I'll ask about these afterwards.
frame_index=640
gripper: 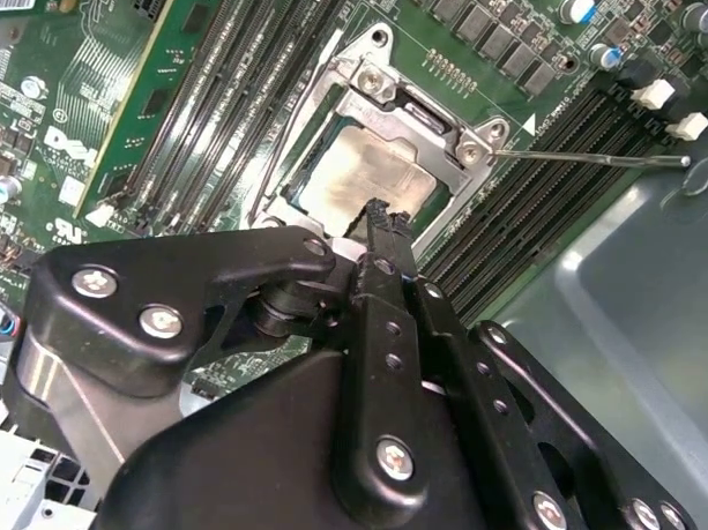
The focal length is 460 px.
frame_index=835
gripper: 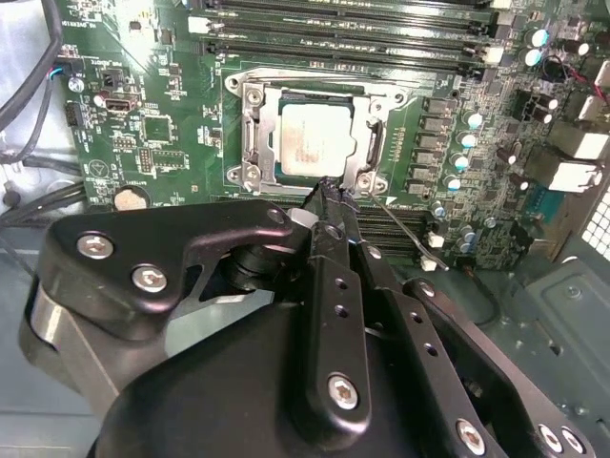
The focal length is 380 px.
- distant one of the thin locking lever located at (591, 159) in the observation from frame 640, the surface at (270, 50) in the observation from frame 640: thin locking lever located at (591, 159) in the observation from frame 640
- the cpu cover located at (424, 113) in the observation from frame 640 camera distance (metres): 0.17
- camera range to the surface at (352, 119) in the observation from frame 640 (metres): 0.16
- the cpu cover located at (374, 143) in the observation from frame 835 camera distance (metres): 0.22
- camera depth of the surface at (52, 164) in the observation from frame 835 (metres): 0.25
